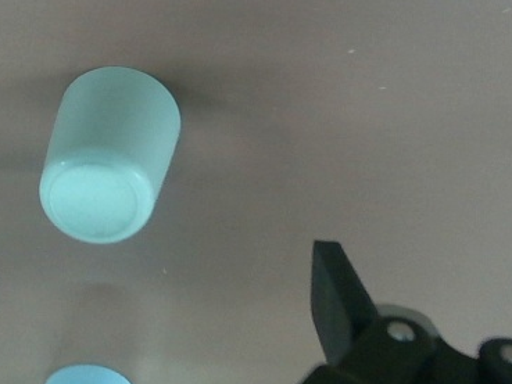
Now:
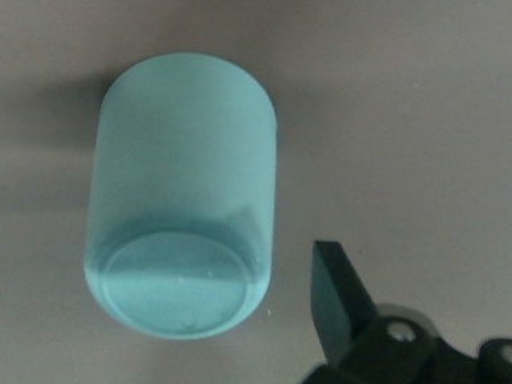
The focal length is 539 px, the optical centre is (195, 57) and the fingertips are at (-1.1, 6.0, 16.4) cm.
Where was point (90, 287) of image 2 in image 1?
[40, 196]
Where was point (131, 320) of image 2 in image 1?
[62, 223]
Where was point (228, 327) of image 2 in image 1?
[123, 237]
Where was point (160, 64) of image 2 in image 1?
[106, 73]
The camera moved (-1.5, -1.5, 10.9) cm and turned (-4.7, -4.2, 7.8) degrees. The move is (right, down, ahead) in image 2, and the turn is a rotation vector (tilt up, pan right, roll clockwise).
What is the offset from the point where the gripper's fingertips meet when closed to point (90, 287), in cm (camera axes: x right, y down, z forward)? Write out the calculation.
In image 1: (40, 196)
Lens distortion: small
With the camera's turn undone = (40, 196) rotated by (4.7, 4.2, -7.8) degrees = (101, 164)
Shift in y = 164 - 287 = -123 px
Pixels from centre = 164 - 57 = 107 px
Depth = (focal length × move down - pixels from centre × move ahead) / shift = (539 × (-1.5) - 107 × 10.9) / (-123) = (-808.5 - 1166.3) / (-123) = -1974.8 / (-123) = 16.1 cm
Right of the camera = (x - centre x) × depth / focal length = (90 - 195) × 16.1 / 539 = -3.1 cm
Down from the camera = (y - centre y) × depth / focal length = (287 - 57) × 16.1 / 539 = 6.9 cm
From the fingertips = (right, down, depth) - fingertips = (-3.1, 6.9, 16.1) - (-1.1, 6.0, 16.4) = (-2.0, 0.9, -0.3) cm
Between the fingers? maybe
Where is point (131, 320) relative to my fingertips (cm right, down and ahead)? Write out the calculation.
In image 1: (62, 223)
Lens distortion: small
With the camera's turn undone = (62, 223) rotated by (4.7, 4.2, -7.8) degrees = (125, 187)
Shift in y = 187 - 320 = -133 px
Pixels from centre = 187 - 57 = 130 px
Depth = (focal length × move down - pixels from centre × move ahead) / shift = (539 × (-1.5) - 130 × 10.9) / (-133) = (-808.5 - 1417) / (-133) = -2225.5 / (-133) = 16.7 cm
Right of the camera = (x - centre x) × depth / focal length = (131 - 195) × 16.7 / 539 = -2.0 cm
Down from the camera = (y - centre y) × depth / focal length = (320 - 57) × 16.7 / 539 = 8.1 cm
From the fingertips = (right, down, depth) - fingertips = (-2.0, 8.1, 16.7) - (-1.1, 6.0, 16.4) = (-0.9, 2.1, 0.3) cm
Between the fingers? no
